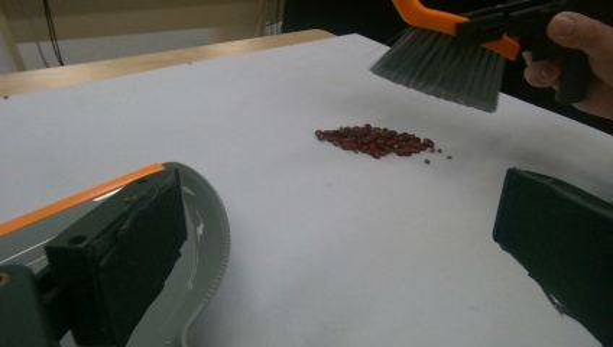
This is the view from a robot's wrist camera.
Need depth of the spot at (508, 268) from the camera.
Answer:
23.4 cm
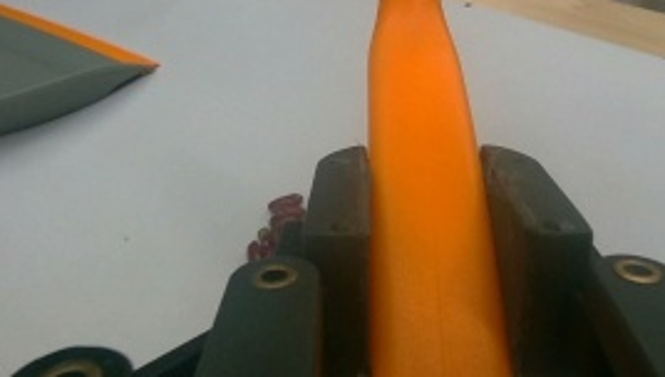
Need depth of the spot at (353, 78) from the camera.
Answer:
33.8 cm
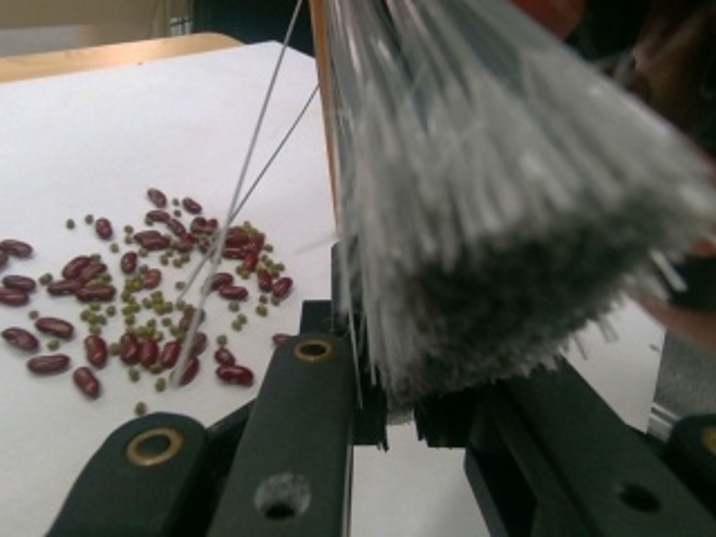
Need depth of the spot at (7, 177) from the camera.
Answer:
28.1 cm
